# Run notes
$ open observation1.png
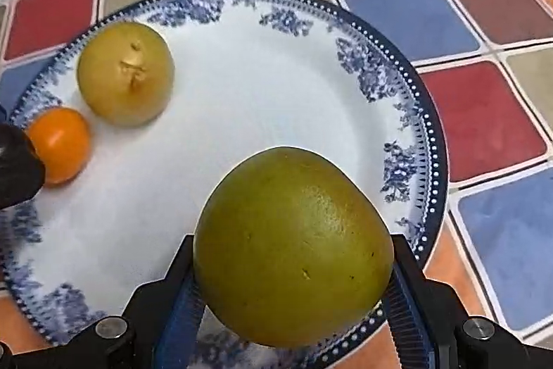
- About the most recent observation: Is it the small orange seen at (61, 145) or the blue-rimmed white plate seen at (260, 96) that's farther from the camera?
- The blue-rimmed white plate.
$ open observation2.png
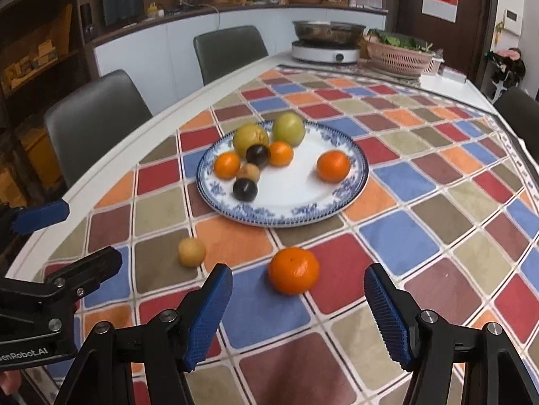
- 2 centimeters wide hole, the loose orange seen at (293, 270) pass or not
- No.
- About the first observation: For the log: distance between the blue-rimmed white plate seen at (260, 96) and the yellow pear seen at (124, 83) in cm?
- 6.8 centimeters.
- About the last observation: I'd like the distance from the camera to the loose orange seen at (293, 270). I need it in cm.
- 17.7 centimeters.
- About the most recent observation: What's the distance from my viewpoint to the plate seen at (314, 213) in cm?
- 24.1 centimeters.
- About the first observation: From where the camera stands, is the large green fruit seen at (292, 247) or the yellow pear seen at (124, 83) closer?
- The large green fruit.
